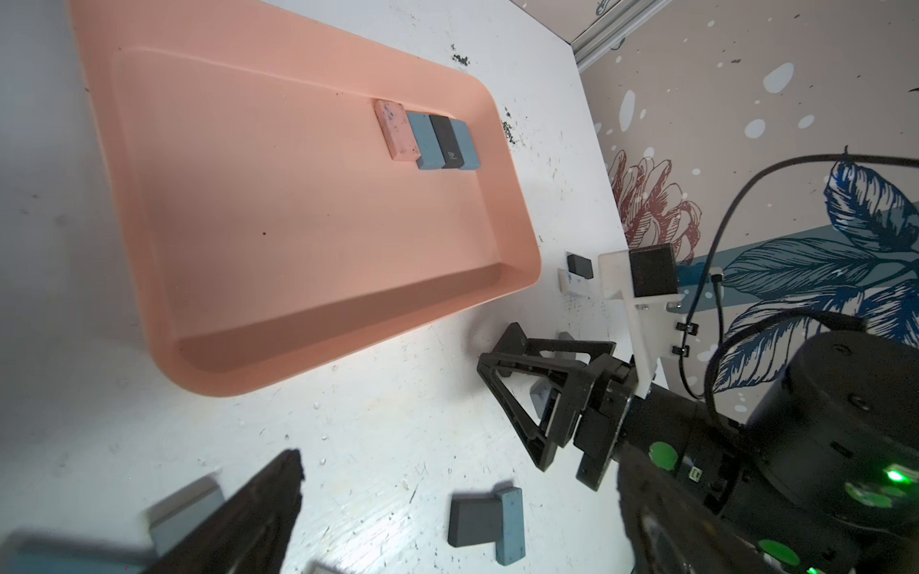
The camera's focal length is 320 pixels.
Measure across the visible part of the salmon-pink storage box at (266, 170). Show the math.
Physical size ≈ 28.1 cm
Endpoints: (116, 206), (499, 116)
Size in the image = √((499 − 116)² + (206 − 116)²) = 393 px
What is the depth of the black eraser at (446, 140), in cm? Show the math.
Physical size ≈ 4.8 cm
Endpoints: (440, 116), (454, 168)
Size in the image = √((454 − 440)² + (168 − 116)²) = 54 px
Depth = focal length × physical size ÷ size in the image = 320 × 4.8 ÷ 54 = 28.4 cm
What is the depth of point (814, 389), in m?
0.132
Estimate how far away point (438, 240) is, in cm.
27.6
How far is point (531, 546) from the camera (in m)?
0.272
